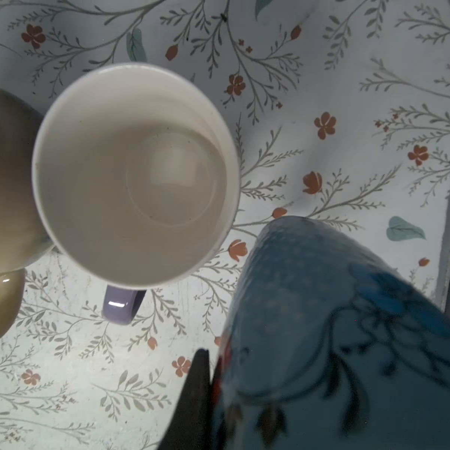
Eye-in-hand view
> If you had to point to where the white mug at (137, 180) is, would you point right or left of centre?
left
> Does the white mug come before or after the image centre in a right-to-left scan?
after
